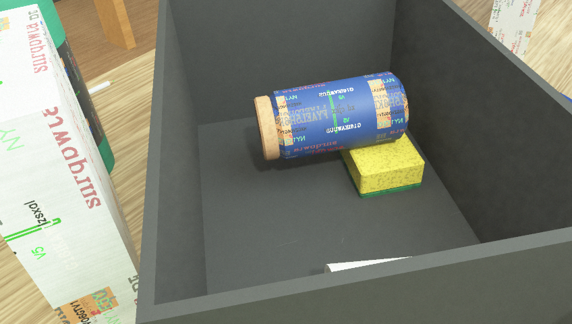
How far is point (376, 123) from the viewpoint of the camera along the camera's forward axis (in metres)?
0.438

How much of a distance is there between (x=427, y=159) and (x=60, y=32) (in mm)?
387

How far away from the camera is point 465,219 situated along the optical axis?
0.441m

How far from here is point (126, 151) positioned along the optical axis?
55.6 centimetres

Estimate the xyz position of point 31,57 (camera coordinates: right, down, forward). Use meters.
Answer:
(-0.155, -0.064, 0.286)

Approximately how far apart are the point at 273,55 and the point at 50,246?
1.085ft

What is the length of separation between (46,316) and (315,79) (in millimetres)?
375

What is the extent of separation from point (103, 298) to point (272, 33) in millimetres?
325

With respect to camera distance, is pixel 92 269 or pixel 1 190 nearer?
pixel 1 190

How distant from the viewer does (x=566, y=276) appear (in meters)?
0.231

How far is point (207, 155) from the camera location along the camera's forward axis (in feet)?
1.760

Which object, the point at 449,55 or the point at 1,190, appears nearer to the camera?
the point at 1,190

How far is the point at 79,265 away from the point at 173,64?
0.637 ft

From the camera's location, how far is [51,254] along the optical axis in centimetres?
29.6

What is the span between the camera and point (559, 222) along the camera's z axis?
308 millimetres

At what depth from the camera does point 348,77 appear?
1.890 feet

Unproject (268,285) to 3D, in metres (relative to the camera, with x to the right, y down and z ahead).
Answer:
(-0.008, 0.054, 0.203)

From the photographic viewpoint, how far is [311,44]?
0.539m

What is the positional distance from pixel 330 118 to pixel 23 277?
31.4cm

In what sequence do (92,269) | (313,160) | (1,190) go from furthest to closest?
(313,160)
(92,269)
(1,190)

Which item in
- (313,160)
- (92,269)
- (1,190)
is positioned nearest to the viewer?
(1,190)

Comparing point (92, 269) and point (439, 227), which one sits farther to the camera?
point (439, 227)

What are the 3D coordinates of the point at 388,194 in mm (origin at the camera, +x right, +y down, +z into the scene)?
(104, 32, 472)
